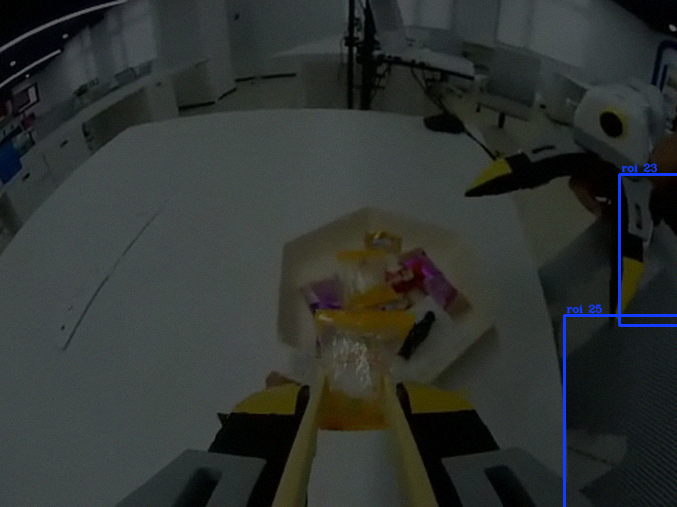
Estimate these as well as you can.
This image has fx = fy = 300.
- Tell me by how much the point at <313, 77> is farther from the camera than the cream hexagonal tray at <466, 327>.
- 166.1 centimetres
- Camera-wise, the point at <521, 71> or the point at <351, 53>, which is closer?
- The point at <351, 53>
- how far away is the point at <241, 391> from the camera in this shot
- 23.2 centimetres
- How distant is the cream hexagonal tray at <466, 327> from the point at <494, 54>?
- 274.7 centimetres
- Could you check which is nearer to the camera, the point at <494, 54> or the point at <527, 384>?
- The point at <527, 384>
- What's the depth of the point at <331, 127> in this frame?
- 61.9 centimetres
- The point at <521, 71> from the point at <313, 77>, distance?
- 180.9 centimetres
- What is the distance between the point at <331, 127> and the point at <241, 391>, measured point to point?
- 56.5 centimetres
